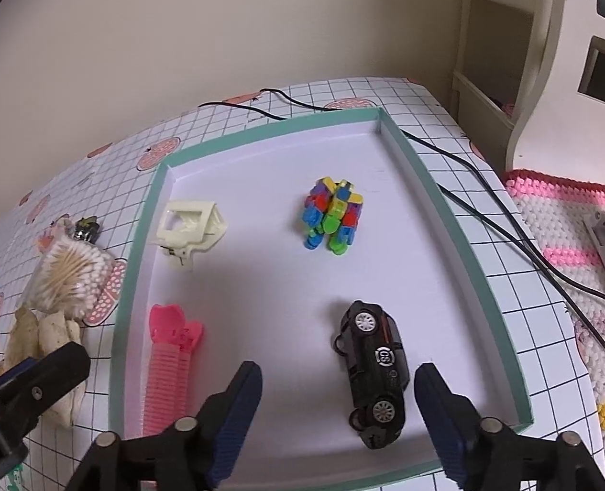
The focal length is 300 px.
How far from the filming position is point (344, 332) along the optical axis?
0.150m

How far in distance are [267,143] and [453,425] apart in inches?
11.12

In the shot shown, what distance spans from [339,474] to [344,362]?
0.210 feet

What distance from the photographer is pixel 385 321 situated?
0.138 meters

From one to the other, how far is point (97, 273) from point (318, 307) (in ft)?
0.648

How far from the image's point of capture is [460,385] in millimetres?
133

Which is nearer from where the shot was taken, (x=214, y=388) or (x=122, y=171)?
(x=214, y=388)

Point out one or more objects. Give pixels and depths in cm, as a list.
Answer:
- tray (469, 258): 15.4 cm

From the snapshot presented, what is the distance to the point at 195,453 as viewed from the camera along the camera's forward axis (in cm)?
6.2

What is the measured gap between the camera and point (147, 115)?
17.66 inches

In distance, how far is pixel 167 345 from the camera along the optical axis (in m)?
0.152

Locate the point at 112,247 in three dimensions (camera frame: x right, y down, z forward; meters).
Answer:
(-0.197, -0.005, 0.259)

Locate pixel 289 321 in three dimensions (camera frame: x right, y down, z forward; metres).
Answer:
(-0.008, 0.046, 0.175)

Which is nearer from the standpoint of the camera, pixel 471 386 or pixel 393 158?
pixel 471 386

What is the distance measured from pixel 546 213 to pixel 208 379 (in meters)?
0.313

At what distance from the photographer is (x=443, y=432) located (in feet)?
0.220

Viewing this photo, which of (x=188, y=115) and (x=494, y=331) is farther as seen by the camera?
(x=188, y=115)

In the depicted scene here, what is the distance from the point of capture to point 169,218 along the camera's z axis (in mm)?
218
